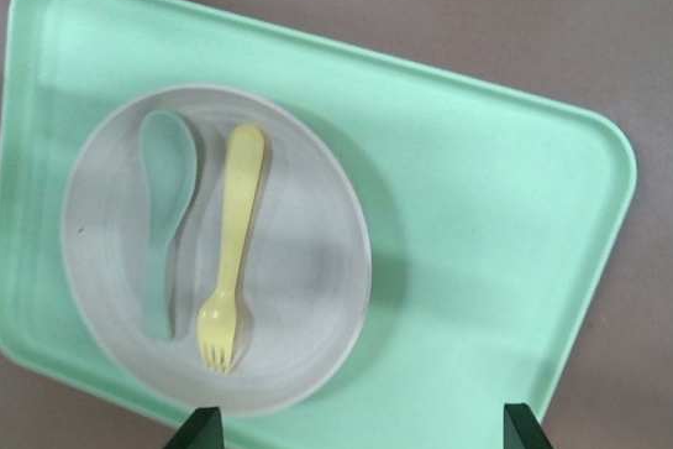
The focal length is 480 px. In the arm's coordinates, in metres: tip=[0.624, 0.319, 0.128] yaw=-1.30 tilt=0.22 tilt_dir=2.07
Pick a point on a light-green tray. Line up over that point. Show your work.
Light-green tray: at (495, 189)
Going straight down, the gripper lands at: (420, 307)
Gap right in the image ≈ 0.042 m
Gap up in the image ≈ 0.069 m
Image right, in the arm's axes = (cos(yaw), sin(yaw)) = (cos(-1.30), sin(-1.30)) = (0.267, -0.964)
Image up, in the arm's axes = (-sin(yaw), cos(yaw)) = (0.964, 0.267)
Move = gap right * image right + gap up * image up = 0.042 * (0.267, -0.964) + 0.069 * (0.964, 0.267) = (0.078, -0.022) m
Target = tip + move = (0.624, 0.319) + (0.078, -0.022) = (0.702, 0.297) m
Length of the move = sqrt(0.078^2 + (-0.022)^2) = 0.081 m
Lined up to begin with (within 0.02 m)? 0.081 >= 0.02, so no
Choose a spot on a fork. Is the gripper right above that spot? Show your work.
Fork: at (217, 316)
Going straight down, the gripper lands at: (420, 307)
Gap right in the image ≈ -0.125 m
Gap up in the image ≈ -0.008 m
Image right, in the arm's axes = (cos(yaw), sin(yaw)) = (cos(-1.30), sin(-1.30)) = (0.267, -0.964)
Image up, in the arm's axes = (-sin(yaw), cos(yaw)) = (0.964, 0.267)
Move = gap right * image right + gap up * image up = -0.125 * (0.267, -0.964) + (-0.008) * (0.964, 0.267) = (-0.041, 0.118) m
Target = tip + move = (0.624, 0.319) + (-0.041, 0.118) = (0.583, 0.437) m
Length of the move = sqrt((-0.041)^2 + 0.118^2) = 0.125 m
Lined up (within 0.02 m)? 0.125 >= 0.02, so no
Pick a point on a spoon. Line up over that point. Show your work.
Spoon: at (168, 157)
Going straight down, the gripper lands at: (420, 307)
Gap right in the image ≈ -0.143 m
Gap up in the image ≈ 0.090 m
Image right, in the arm's axes = (cos(yaw), sin(yaw)) = (cos(-1.30), sin(-1.30)) = (0.267, -0.964)
Image up, in the arm's axes = (-sin(yaw), cos(yaw)) = (0.964, 0.267)
Move = gap right * image right + gap up * image up = -0.143 * (0.267, -0.964) + 0.090 * (0.964, 0.267) = (0.049, 0.162) m
Target = tip + move = (0.624, 0.319) + (0.049, 0.162) = (0.673, 0.481) m
Length of the move = sqrt(0.049^2 + 0.162^2) = 0.169 m
Lined up to begin with (within 0.02 m)? 0.169 >= 0.02, so no
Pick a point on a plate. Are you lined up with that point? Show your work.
Plate: at (306, 278)
Going straight down, the gripper lands at: (420, 307)
Gap right in the image ≈ -0.069 m
Gap up in the image ≈ 0.015 m
Image right, in the arm's axes = (cos(yaw), sin(yaw)) = (cos(-1.30), sin(-1.30)) = (0.267, -0.964)
Image up, in the arm's axes = (-sin(yaw), cos(yaw)) = (0.964, 0.267)
Move = gap right * image right + gap up * image up = -0.069 * (0.267, -0.964) + 0.015 * (0.964, 0.267) = (-0.004, 0.071) m
Target = tip + move = (0.624, 0.319) + (-0.004, 0.071) = (0.620, 0.390) m
Length of the move = sqrt((-0.004)^2 + 0.071^2) = 0.071 m
Lined up (within 0.02 m)? 0.071 >= 0.02, so no
